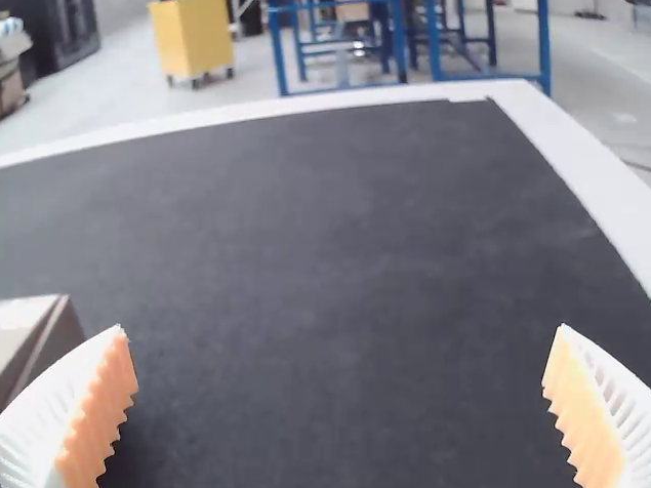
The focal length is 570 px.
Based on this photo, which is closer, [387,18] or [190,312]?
[190,312]

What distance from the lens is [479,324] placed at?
407 millimetres

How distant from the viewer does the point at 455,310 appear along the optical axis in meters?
0.427

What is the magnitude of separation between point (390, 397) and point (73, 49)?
6.835 m

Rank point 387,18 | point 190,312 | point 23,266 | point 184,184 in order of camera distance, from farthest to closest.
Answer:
point 387,18
point 184,184
point 23,266
point 190,312

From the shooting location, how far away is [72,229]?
0.664 meters

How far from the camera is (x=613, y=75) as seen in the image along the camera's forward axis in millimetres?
3618

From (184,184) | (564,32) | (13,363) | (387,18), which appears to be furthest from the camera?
(564,32)

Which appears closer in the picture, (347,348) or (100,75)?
(347,348)

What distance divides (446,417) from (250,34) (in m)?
6.005

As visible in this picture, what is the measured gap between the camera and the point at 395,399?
35.3 centimetres

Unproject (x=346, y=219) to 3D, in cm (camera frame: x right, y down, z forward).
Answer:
(2.1, -2.5, 58.4)

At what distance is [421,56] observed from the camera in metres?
4.050

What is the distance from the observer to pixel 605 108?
292.8 cm

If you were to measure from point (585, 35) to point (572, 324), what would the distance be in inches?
225.82

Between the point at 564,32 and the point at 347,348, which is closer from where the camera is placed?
the point at 347,348

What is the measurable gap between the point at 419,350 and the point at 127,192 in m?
0.515

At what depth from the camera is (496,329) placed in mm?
399

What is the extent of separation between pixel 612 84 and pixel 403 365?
3802mm

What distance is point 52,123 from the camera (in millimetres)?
3977

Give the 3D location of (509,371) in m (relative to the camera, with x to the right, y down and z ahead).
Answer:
(0.124, 0.086, 0.357)

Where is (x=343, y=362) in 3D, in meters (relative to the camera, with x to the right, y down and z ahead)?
(0.013, 0.083, 0.392)

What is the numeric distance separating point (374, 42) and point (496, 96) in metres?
3.203
